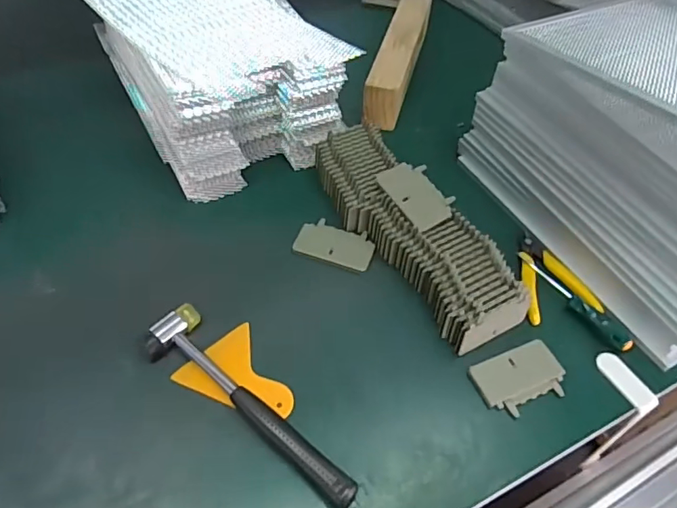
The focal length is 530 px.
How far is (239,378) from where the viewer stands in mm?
478

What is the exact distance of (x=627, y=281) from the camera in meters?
0.533

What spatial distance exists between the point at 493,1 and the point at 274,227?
57.8cm

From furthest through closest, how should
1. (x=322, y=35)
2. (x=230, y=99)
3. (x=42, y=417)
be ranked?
(x=322, y=35)
(x=230, y=99)
(x=42, y=417)

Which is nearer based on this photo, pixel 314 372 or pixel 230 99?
pixel 314 372

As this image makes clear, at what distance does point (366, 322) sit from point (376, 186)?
15.4 cm

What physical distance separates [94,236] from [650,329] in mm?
592

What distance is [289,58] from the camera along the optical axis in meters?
0.598

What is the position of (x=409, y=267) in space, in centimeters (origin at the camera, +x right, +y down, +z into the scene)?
(7.4, 1.4, 55.0)

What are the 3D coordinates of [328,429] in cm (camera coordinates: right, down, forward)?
(-0.9, 15.4, 46.3)

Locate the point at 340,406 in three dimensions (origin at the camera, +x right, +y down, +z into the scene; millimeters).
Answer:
(2, 139, 480)

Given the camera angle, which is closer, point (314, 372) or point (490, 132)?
point (314, 372)

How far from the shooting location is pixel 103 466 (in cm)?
43.8

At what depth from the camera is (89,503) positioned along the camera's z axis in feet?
1.374

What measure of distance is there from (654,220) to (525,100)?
0.187 meters

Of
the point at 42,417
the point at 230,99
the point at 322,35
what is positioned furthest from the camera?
the point at 322,35

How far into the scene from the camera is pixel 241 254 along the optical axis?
1.925ft

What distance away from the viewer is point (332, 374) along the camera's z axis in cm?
50.3

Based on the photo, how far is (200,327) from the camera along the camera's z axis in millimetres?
523

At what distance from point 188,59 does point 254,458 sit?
0.415m

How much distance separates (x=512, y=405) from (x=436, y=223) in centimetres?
19.3

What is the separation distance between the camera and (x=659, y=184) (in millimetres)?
478

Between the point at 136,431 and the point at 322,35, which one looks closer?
the point at 136,431
